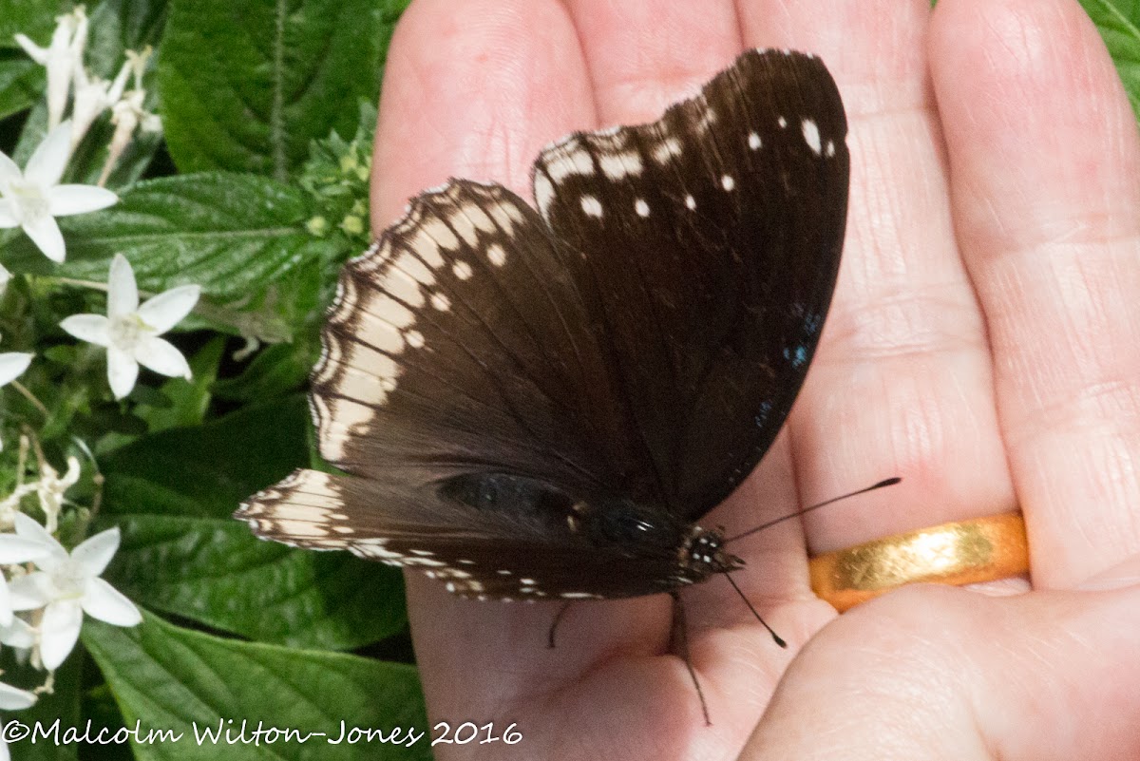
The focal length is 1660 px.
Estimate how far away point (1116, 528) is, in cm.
16.2
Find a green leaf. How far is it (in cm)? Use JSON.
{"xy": [223, 548], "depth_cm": 18.0}
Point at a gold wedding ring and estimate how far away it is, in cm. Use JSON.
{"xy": [922, 559], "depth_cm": 16.6}
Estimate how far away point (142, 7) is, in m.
0.194
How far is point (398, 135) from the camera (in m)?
0.178
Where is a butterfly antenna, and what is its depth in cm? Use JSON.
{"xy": [813, 508], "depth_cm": 15.6}
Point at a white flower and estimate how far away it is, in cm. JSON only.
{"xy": [69, 589], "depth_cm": 16.1}
